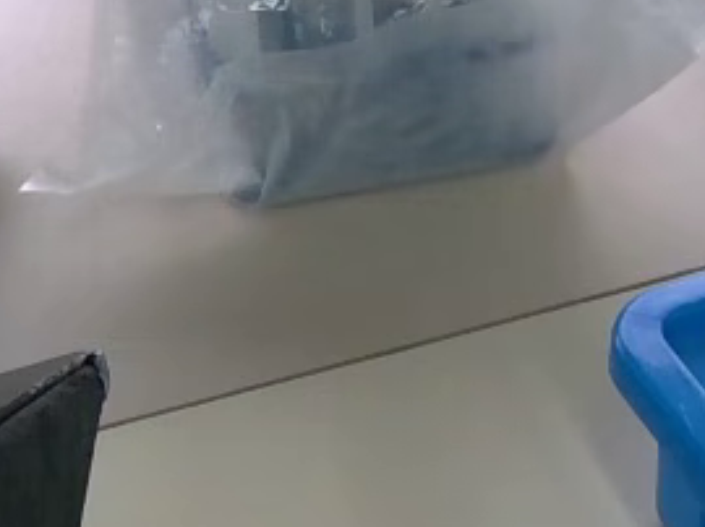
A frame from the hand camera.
How much more depth does point [63, 170] have than point [14, 423]?
a) 28.3 cm b) 14.5 cm
a) 28.3 cm

Which is closer to the camera if you compare point [27, 165] and point [630, 16]?
a) point [27, 165] b) point [630, 16]
b) point [630, 16]

Looking at this photo, would you say point [411, 510] is nearer to the camera than point [56, 434]?
a) Yes b) No
b) No

How far does the camera sit from point [231, 126]?
a) 61.6 cm b) 34.2 cm c) 18.9 cm d) 111.2 cm
b) 34.2 cm

Distance from point [231, 126] to point [630, 16]?
a) 5.4 cm b) 13.1 cm c) 8.4 cm d) 20.2 cm
b) 13.1 cm

Based on this photo, what's the distance between point [411, 510] and point [14, 423]?
a) 17.8 cm b) 29.2 cm
a) 17.8 cm

need distance point [27, 165] to point [63, 170]
a) 4.7 cm b) 18.5 cm c) 9.3 cm
a) 4.7 cm

